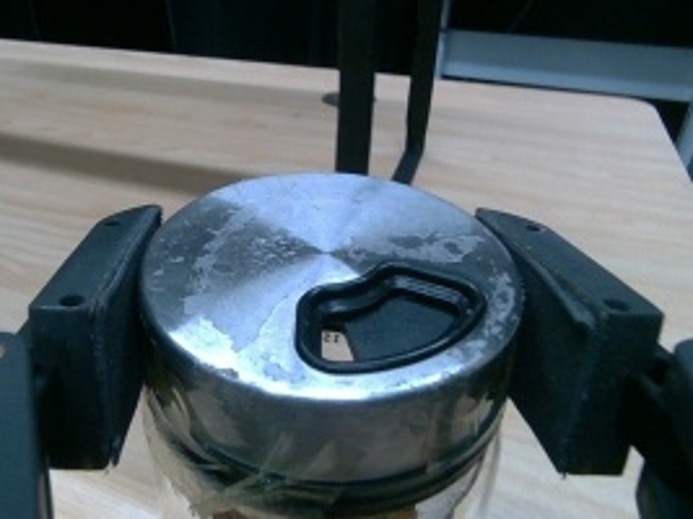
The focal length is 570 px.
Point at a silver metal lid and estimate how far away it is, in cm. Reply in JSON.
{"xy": [289, 416], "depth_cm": 6.4}
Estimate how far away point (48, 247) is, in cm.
30.5
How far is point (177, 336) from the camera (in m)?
0.071
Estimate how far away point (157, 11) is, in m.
1.505
